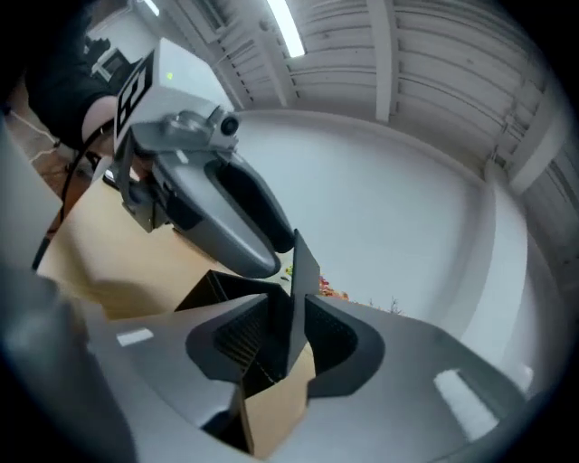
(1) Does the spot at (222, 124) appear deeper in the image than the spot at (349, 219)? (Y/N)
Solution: N.
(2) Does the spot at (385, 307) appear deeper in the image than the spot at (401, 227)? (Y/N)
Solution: N.
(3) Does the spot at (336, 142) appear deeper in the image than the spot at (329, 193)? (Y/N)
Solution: Y.
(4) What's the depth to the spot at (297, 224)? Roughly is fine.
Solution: 117 cm.
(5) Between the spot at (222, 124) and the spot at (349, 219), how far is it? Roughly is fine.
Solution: 110 cm.
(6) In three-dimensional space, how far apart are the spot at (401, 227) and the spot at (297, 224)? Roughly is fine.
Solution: 85 cm.
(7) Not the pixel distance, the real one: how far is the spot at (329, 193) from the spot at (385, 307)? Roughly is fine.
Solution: 101 cm.
